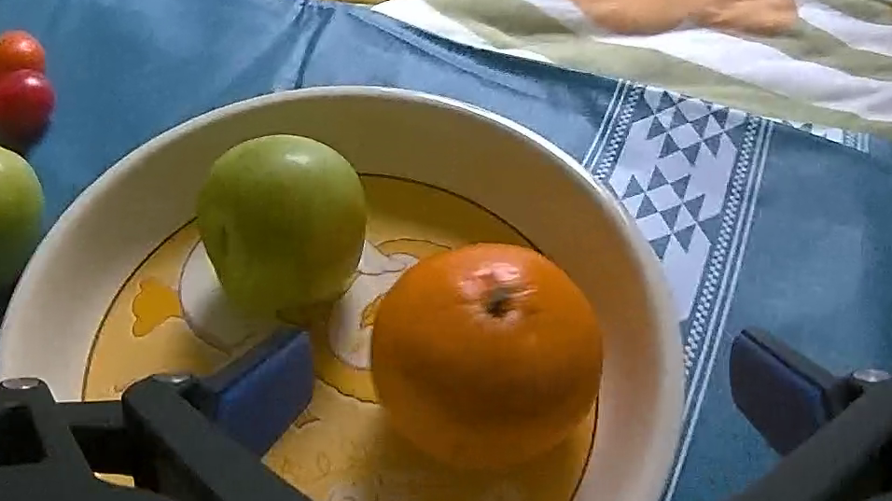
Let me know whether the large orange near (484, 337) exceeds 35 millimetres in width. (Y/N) Y
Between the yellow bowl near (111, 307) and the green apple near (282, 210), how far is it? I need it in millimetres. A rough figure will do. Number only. 83
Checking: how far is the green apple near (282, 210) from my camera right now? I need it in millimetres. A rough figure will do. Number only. 183
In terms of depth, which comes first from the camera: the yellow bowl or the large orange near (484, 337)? large orange
